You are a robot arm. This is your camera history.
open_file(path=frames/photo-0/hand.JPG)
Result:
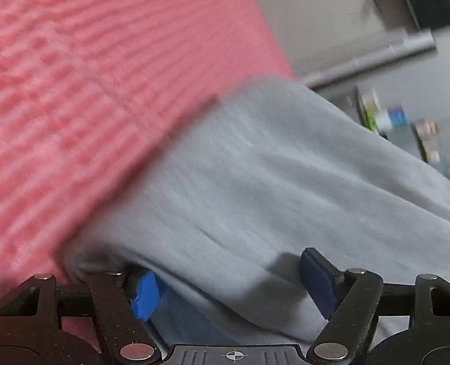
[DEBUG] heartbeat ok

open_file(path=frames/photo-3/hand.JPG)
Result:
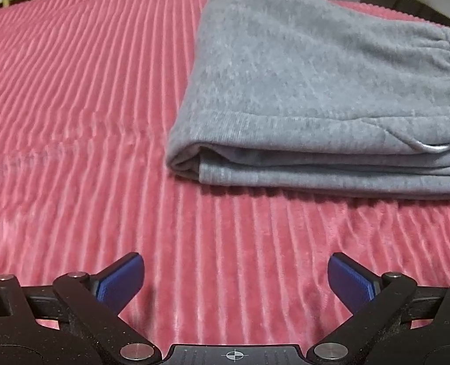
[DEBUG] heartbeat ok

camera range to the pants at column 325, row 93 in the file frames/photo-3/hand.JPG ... 9.5 in
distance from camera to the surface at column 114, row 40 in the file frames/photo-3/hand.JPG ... 15.1 in
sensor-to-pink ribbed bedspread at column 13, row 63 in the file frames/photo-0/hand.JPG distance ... 5.4 in
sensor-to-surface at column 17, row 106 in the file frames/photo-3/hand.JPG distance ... 11.8 in
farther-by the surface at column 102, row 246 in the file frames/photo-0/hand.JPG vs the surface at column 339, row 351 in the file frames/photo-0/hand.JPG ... 2.6 in
